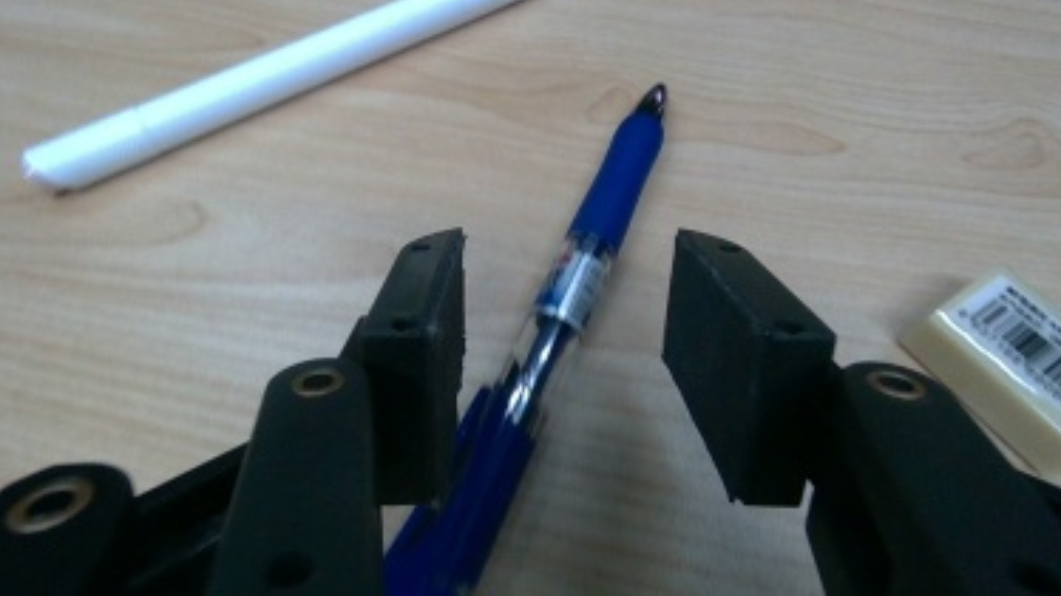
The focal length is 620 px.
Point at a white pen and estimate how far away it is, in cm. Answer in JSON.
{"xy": [282, 61], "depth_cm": 16.2}
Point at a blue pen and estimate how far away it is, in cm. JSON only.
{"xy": [585, 256], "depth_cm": 12.5}
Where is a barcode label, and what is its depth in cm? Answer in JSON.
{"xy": [1028, 367], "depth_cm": 10.8}
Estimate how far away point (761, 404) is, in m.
0.072
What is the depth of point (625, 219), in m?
0.134
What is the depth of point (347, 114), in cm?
16.4
